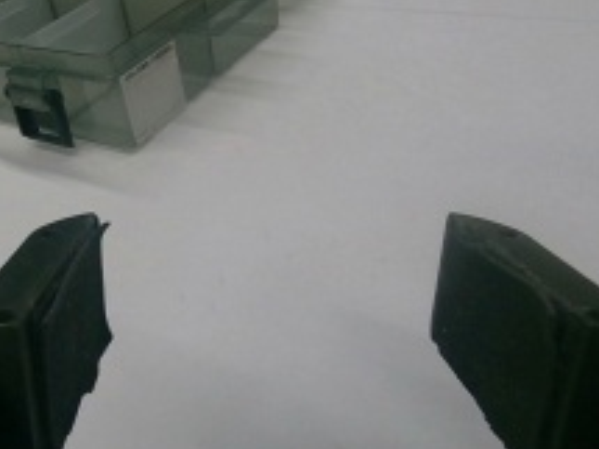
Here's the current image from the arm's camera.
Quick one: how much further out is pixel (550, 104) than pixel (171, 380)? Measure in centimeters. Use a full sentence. The distance from the camera to pixel (550, 104) exceeds that to pixel (171, 380) by 8.7 cm.
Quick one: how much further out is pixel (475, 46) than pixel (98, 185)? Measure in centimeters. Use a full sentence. The distance from the camera to pixel (475, 46) exceeds that to pixel (98, 185) by 5.9 cm.
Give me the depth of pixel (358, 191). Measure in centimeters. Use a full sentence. The picture puts pixel (358, 191) at a depth of 21.1 cm.
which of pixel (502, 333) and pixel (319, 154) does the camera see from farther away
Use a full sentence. Of pixel (502, 333) and pixel (319, 154), the one sitting further away is pixel (319, 154).
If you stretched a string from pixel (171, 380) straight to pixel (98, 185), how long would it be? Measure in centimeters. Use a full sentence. The straight-line distance between pixel (171, 380) and pixel (98, 185) is 9.8 cm.
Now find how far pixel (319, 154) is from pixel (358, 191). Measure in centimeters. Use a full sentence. The Euclidean distance from pixel (358, 191) to pixel (319, 154) measures 2.6 cm.
